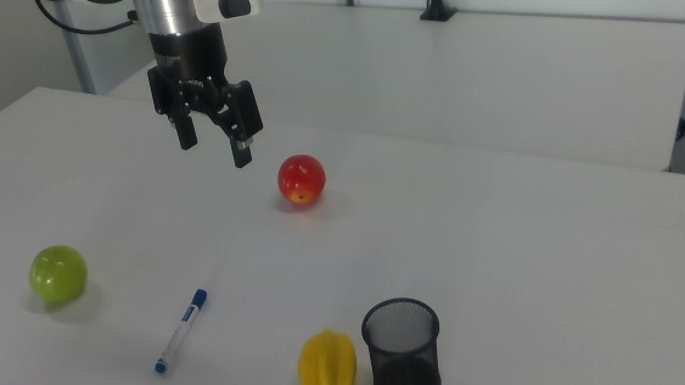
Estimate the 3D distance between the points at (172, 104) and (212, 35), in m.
0.113
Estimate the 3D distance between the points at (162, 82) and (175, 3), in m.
0.145
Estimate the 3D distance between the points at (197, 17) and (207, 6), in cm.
1.5
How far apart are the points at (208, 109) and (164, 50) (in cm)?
8.0
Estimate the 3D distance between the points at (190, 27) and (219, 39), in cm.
4.8
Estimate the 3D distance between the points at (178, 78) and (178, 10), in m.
0.079
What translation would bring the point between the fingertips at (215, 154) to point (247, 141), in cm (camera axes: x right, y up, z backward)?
4.3, 1.3, 4.5
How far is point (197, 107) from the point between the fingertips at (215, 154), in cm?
6.9
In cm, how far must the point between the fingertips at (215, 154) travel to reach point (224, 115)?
7.6
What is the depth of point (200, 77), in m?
0.782
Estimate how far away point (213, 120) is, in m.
0.811
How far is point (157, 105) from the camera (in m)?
0.875
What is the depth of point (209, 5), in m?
0.744
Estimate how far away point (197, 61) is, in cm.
77.2
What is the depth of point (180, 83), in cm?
82.5
